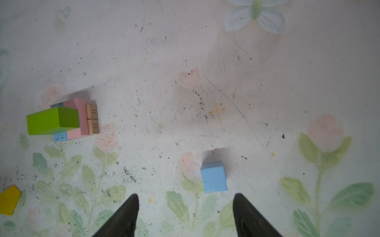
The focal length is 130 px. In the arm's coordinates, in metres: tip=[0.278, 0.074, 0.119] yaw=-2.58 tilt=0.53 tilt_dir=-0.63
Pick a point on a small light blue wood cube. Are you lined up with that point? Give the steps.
Small light blue wood cube: at (213, 176)
Where the gripper would land: (200, 162)
Offset right in the image ≈ 0.020 m
Offset up in the image ≈ -0.009 m
Image right, in the arm's axes = (cos(yaw), sin(yaw)) = (cos(-2.58), sin(-2.58)) = (-0.846, -0.533)
Image up, in the arm's axes = (-sin(yaw), cos(yaw)) = (0.533, -0.846)
Move = offset right × image right + offset up × image up = 0.020 × (-0.846, -0.533) + (-0.009) × (0.533, -0.846) = (-0.022, -0.003) m
Goal = tip + move = (0.278, 0.074) + (-0.022, -0.003) = (0.256, 0.071) m
Distance to move = √((-0.022)² + (-0.003)²) = 0.022 m
Lined up (within 0.02 m)? 0.022 ≥ 0.02, so no
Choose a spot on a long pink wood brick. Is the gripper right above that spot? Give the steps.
Long pink wood brick: at (83, 123)
Where the gripper would land: (200, 162)
Offset right in the image ≈ -0.194 m
Offset up in the image ≈ 0.058 m
Image right, in the arm's axes = (cos(yaw), sin(yaw)) = (cos(-2.58), sin(-2.58)) = (-0.846, -0.533)
Image up, in the arm's axes = (-sin(yaw), cos(yaw)) = (0.533, -0.846)
Move = offset right × image right + offset up × image up = -0.194 × (-0.846, -0.533) + 0.058 × (0.533, -0.846) = (0.195, 0.054) m
Goal = tip + move = (0.278, 0.074) + (0.195, 0.054) = (0.473, 0.128) m
Distance to move = √(0.195² + 0.054²) = 0.202 m
Lined up (within 0.02 m)? 0.202 ≥ 0.02, so no
